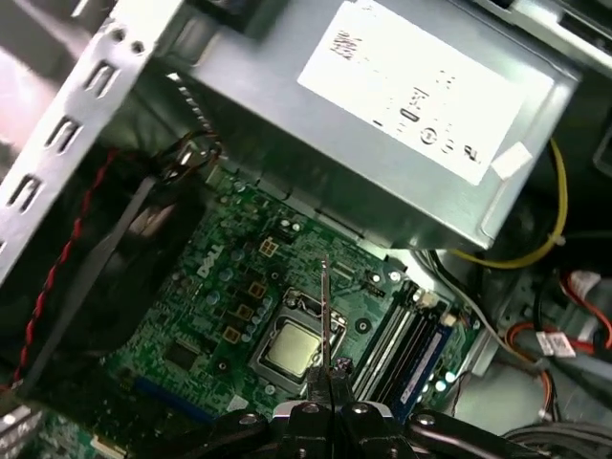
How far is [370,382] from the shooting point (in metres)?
0.275

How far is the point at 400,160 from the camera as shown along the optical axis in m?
0.142

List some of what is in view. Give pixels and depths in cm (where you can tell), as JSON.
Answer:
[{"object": "grey power-supply box", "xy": [382, 125], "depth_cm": 14.2}, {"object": "ram", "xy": [325, 316]}, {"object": "black fan", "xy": [106, 277]}]

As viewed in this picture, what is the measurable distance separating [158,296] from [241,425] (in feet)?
0.621

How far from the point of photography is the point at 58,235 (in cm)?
12.9

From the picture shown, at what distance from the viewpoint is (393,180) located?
14.2 cm

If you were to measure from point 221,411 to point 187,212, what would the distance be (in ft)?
0.499

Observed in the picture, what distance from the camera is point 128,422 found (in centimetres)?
21.9

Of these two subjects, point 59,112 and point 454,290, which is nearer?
point 59,112

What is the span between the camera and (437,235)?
0.533 ft

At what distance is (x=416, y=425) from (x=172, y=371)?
21.3 cm

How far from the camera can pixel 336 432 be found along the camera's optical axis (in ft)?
0.367

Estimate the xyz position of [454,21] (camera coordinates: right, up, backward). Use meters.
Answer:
(0.058, 0.082, -0.144)

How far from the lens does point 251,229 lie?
279 mm

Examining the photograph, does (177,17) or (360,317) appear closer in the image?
(177,17)

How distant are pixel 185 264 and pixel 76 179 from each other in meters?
0.153

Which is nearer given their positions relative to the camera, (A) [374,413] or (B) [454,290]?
(A) [374,413]

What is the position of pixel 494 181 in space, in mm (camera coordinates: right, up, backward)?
(72, 20, -143)
